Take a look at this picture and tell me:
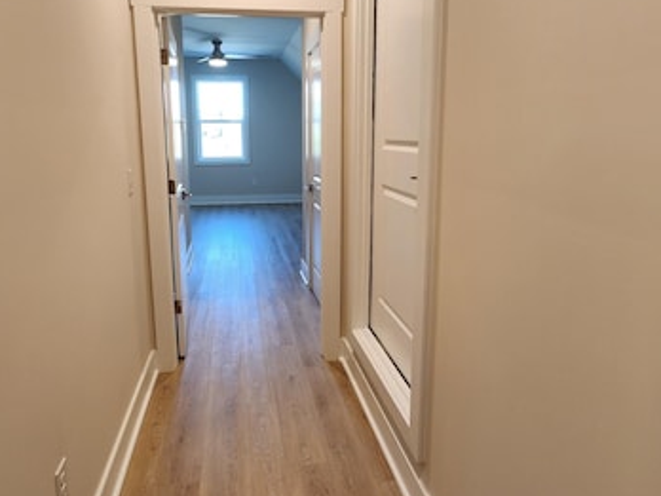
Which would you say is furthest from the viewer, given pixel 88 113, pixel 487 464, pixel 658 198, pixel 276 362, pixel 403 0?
pixel 276 362

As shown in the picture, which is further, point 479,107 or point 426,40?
point 426,40

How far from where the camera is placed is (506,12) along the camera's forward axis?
1077 mm

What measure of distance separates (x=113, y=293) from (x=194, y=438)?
28.9 inches

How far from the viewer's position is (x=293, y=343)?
304cm

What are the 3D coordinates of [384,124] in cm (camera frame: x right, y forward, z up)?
(23, 214, 55)

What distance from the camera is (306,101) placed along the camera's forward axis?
3.37 m

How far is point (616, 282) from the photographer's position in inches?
32.8

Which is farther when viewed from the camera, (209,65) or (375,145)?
(209,65)

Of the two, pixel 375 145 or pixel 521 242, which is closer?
pixel 521 242

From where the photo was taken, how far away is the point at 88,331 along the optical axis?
1549 millimetres

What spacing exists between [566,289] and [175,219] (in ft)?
7.14

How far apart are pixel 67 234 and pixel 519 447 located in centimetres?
128

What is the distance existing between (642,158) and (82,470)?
163cm

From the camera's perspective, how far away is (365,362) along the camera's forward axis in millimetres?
2365

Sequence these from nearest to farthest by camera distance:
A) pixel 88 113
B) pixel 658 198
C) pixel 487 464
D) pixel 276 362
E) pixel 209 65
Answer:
pixel 658 198 → pixel 487 464 → pixel 88 113 → pixel 276 362 → pixel 209 65

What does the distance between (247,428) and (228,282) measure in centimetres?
209

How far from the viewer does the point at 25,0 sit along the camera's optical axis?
3.58ft

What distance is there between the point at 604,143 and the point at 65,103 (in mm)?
1344

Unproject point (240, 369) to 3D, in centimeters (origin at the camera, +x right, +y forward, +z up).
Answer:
(-50, 272, -65)

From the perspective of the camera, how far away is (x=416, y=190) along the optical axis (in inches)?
66.7

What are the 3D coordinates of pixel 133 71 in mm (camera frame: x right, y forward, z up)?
(-950, 2277, 855)

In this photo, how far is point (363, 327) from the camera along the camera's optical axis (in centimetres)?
255
